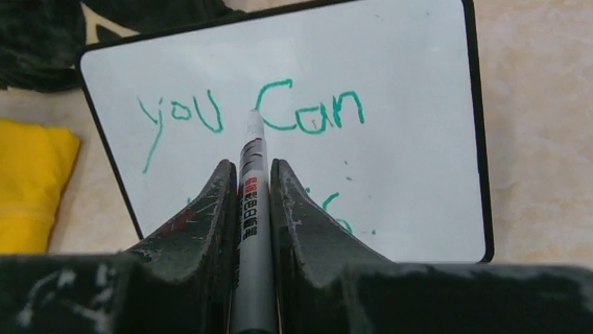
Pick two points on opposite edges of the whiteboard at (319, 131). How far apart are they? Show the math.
True span ≈ 29.4 cm
Opposite edges: (107, 150), (481, 118)
Span in pixels = √((481 − 107)² + (150 − 118)²) = 375 px
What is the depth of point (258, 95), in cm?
32.4
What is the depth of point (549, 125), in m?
0.396
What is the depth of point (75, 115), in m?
0.609
